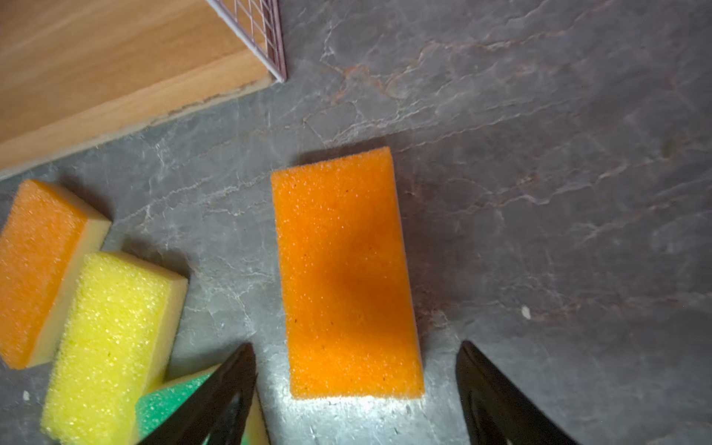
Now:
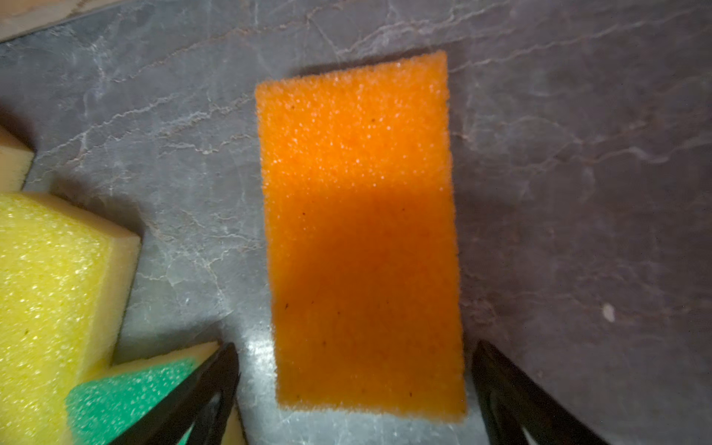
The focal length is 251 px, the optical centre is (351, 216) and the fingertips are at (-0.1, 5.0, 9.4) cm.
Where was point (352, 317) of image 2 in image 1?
[341, 326]
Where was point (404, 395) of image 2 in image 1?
[380, 379]
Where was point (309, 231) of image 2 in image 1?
[309, 267]
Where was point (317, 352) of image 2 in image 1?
[318, 353]
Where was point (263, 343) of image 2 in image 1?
[279, 355]
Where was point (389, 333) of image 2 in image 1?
[366, 335]
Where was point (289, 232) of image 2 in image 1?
[295, 268]
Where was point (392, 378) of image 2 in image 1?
[370, 368]
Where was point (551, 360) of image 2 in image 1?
[490, 352]
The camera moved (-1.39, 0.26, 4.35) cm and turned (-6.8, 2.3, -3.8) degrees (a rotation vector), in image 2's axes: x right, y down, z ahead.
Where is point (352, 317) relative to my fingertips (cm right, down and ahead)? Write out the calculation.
In image 1: (341, 326)
Lens distortion: small
With the camera's turn undone = (341, 326) rotated by (6.8, -2.3, 3.8) degrees = (326, 291)
Parallax in x = 326 - 352 = -26 px
Pixels from centre = 326 - 351 = -25 px
Depth = (focal length * move right - pixels from centre * move ahead) / parallax = (251 * (-1.39) - (-25) * 4.35) / (-26) = (-348.89 - (-108.75)) / (-26) = -240.14 / (-26) = 9.2 cm
Right of the camera: about 0.0 cm
Down from the camera: about 3.5 cm
Offset = (right, down, depth) - fingertips = (0.0, 3.5, 9.2) - (-0.1, 5.0, 9.4) = (0.1, -1.5, -0.2) cm
Is that point where the fingertips would close? maybe
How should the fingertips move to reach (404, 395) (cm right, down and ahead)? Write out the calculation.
In image 1: (380, 379)
Lens distortion: small
With the camera's turn undone = (380, 379) rotated by (6.8, -2.3, 3.8) degrees = (359, 340)
Parallax in y = 340 - 395 = -55 px
Pixels from centre = 340 - 216 = 124 px
Depth = (focal length * move down - pixels from centre * move ahead) / parallax = (251 * 0.26 - 124 * 4.35) / (-55) = (65.26 - 539.4) / (-55) = -474.14 / (-55) = 8.6 cm
Right of the camera: about 1.8 cm
Down from the camera: about 5.8 cm
Offset = (right, down, depth) - fingertips = (1.8, 5.8, 8.6) - (-0.1, 5.0, 9.4) = (1.9, 0.8, -0.8) cm
Is that point where the fingertips would close? yes
